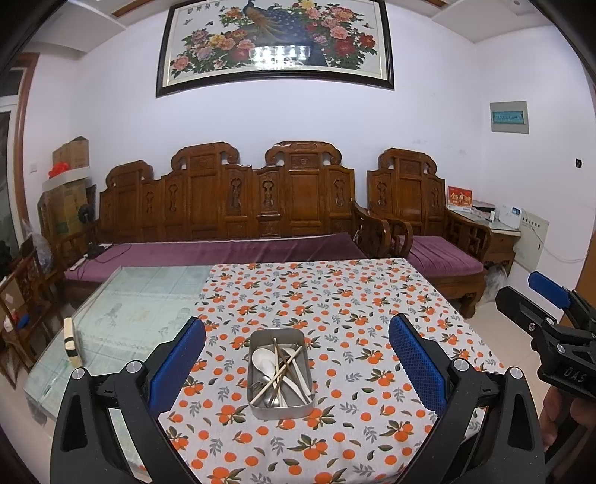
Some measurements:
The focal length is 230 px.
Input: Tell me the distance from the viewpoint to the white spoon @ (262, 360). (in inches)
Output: 17.9 in
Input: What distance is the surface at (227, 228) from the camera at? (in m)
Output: 1.522 m
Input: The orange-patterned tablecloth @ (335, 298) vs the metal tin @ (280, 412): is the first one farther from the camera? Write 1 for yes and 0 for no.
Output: 1
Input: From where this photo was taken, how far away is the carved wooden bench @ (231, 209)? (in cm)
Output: 150.7 cm
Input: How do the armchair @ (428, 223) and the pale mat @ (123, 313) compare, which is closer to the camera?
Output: the pale mat
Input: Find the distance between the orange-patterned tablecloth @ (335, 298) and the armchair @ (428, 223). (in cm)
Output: 131.1 cm
